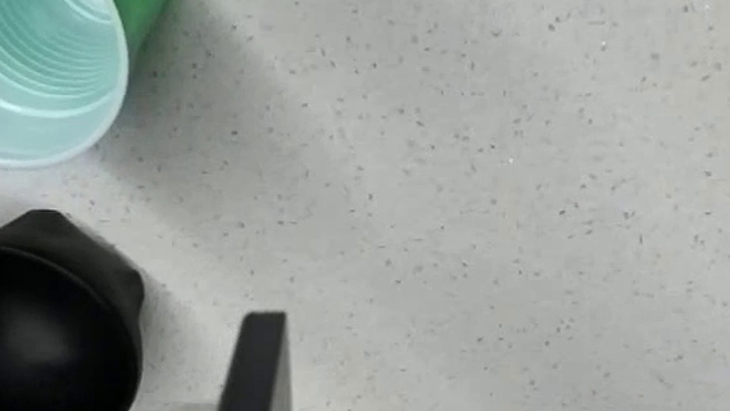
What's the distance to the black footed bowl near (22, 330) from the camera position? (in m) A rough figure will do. 0.48
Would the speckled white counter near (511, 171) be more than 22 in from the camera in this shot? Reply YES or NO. NO.
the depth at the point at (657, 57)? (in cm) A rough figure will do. 41
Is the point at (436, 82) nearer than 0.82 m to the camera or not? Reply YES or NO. YES.
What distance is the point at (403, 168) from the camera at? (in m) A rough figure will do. 0.44
